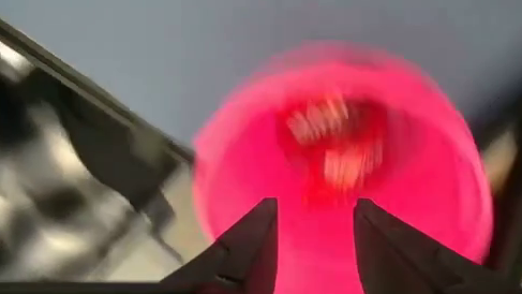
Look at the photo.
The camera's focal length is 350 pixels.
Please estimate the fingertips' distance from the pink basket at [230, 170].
0.094 m.
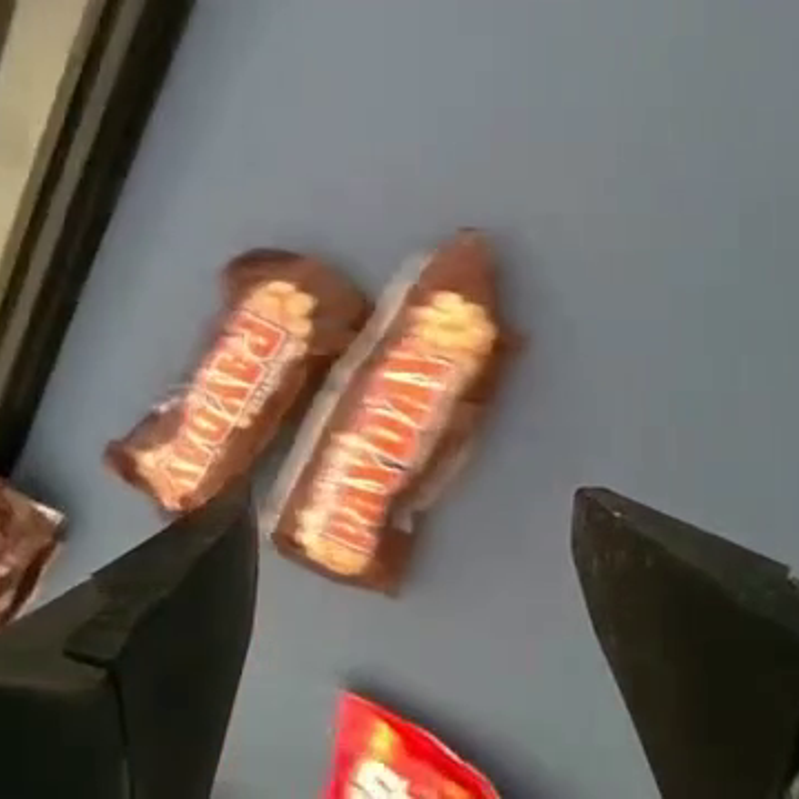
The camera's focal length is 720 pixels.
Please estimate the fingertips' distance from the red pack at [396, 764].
0.122 m.
